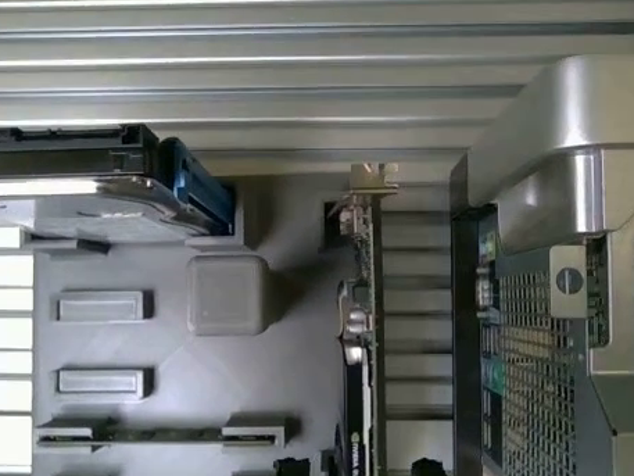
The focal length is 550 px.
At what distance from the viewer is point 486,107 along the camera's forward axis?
347 millimetres

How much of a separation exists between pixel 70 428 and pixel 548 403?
25.6cm

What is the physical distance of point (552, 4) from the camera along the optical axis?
35.5 centimetres

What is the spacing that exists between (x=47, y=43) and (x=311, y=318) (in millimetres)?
251

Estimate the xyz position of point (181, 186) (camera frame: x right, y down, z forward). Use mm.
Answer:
(-52, -20, 212)

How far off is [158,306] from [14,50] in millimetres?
199

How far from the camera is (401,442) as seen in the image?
0.327m

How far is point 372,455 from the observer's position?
0.249 m

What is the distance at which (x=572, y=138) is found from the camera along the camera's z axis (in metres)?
0.174

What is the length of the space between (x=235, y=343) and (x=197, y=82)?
0.169 meters

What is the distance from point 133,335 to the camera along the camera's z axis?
1.092ft

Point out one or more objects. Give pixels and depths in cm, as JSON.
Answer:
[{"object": "gpu", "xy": [358, 349], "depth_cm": 25.5}, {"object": "grey holder", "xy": [151, 333], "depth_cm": 33.3}]

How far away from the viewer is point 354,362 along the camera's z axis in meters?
0.254

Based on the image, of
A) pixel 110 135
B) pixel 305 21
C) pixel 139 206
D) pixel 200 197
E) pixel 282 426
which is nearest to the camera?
pixel 110 135

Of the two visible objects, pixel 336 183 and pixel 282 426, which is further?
pixel 336 183

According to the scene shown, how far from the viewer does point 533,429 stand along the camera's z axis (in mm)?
227

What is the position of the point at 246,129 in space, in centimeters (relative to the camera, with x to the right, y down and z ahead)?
(-4.5, -6.9, 35.3)

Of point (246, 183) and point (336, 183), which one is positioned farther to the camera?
point (336, 183)
